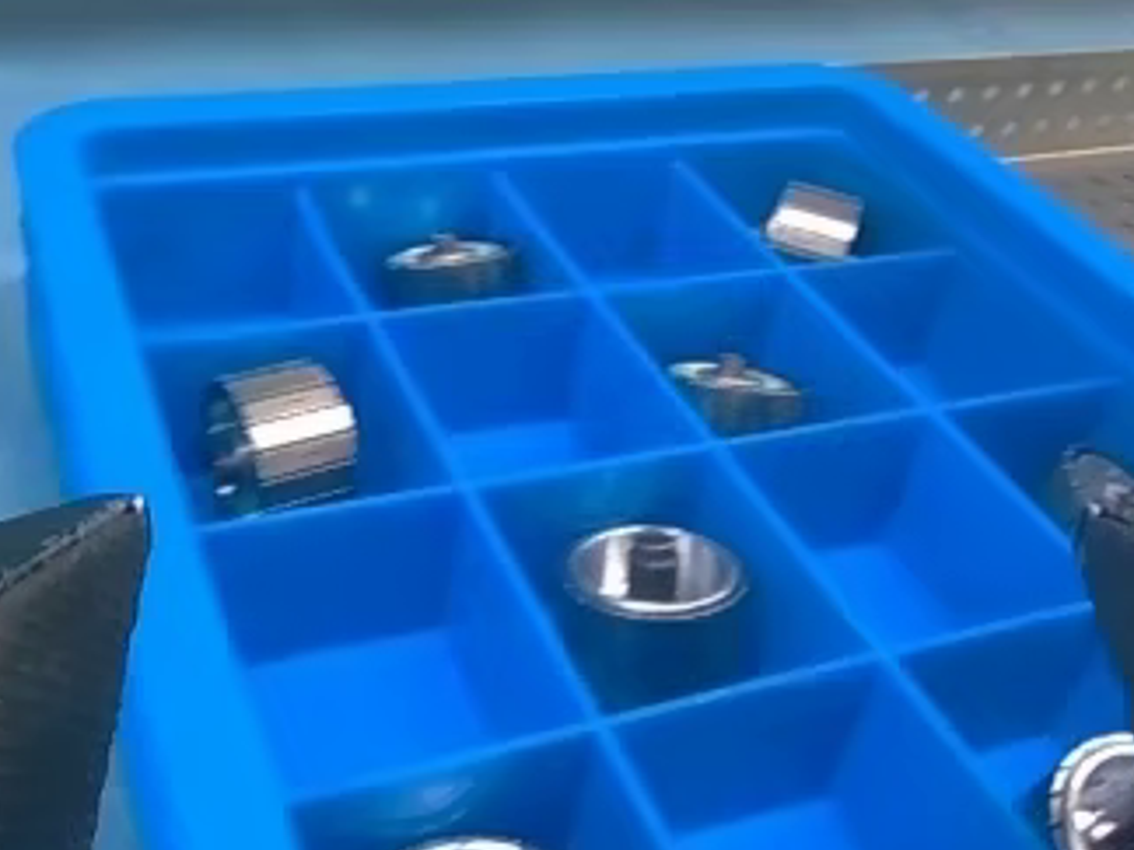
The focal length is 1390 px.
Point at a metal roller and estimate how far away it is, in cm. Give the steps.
Location: (278, 421)
Endpoints: (209, 447), (354, 423)
Size in the image = sqrt((354 - 209)**2 + (447 - 423)**2) = 147 px
Real size ~ 2.8 cm
Distance = focal length * real size / size in the image = 1390 * 2.8 / 147 = 26.5 cm
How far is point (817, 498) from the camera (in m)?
0.281
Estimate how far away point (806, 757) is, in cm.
22.9
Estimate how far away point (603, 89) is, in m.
0.347
